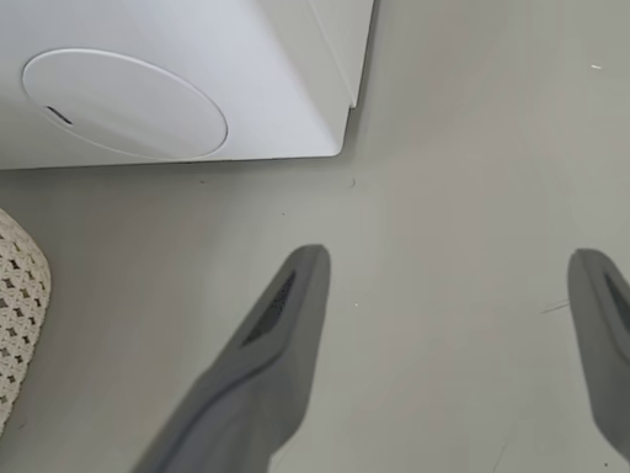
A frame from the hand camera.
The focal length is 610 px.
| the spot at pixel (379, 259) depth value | 34.9 centimetres |
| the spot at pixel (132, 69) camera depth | 31.8 centimetres |
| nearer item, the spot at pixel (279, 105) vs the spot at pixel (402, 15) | the spot at pixel (279, 105) |
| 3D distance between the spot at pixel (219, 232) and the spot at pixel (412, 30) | 19.3 centimetres |
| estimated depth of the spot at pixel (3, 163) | 44.7 centimetres |
